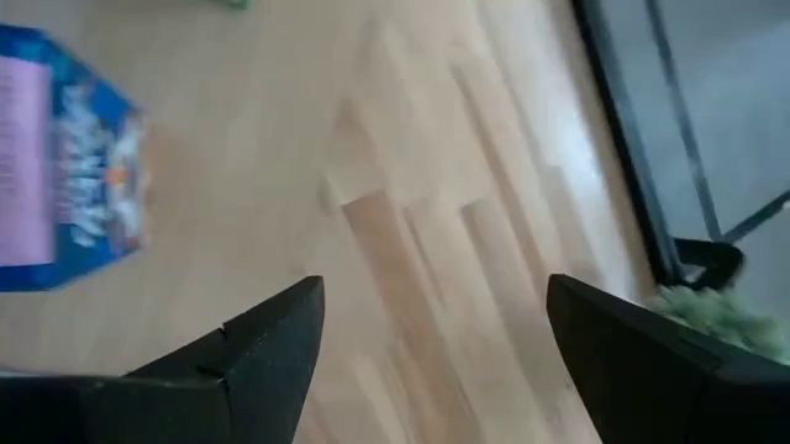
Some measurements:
In the eye-in-hand camera, how far vertically is the box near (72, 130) from the gripper's approach line? Reply in plain English.
Answer:
4.0 centimetres up relative to the gripper axis.
Does the box lie left or right of the jaws? Reply in plain English.
Answer:
left
How far forward until the jaws are level with the box? Reply in plain English.
Answer:
The box is 2.3 centimetres ahead.
